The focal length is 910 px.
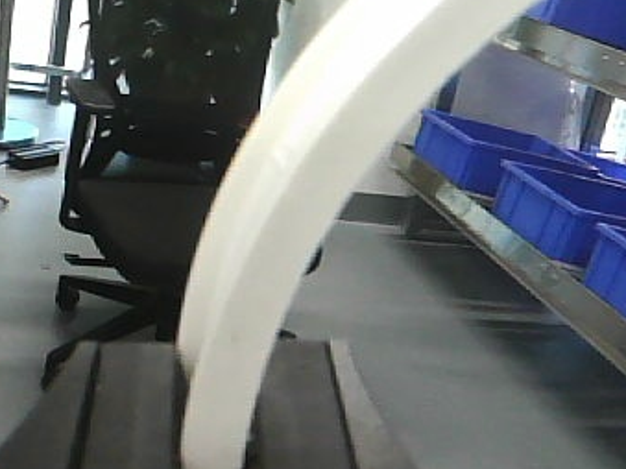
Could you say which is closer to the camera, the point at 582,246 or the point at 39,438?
the point at 39,438

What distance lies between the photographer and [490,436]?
7.216ft

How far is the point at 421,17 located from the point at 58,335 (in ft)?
7.165

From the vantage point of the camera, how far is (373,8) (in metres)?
0.090

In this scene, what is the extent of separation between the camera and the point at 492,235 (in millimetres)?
2497

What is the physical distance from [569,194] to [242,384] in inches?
102.83

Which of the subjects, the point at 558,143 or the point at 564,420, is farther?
the point at 558,143

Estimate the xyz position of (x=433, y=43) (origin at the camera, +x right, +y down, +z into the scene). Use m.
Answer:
(0.010, -0.017, 0.082)

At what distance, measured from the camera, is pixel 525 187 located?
96.48 inches

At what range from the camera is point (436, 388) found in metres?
2.334

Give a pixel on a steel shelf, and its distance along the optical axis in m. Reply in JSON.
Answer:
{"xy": [567, 303], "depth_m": 2.197}

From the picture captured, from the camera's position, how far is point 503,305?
2.855 meters

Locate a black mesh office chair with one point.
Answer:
(181,17)

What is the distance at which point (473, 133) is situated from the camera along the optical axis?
2.904 metres

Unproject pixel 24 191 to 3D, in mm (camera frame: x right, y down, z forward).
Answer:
(-911, -134, 2897)

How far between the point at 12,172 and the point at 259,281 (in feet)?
10.153

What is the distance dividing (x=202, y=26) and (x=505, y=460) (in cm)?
115.9

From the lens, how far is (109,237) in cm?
185.3
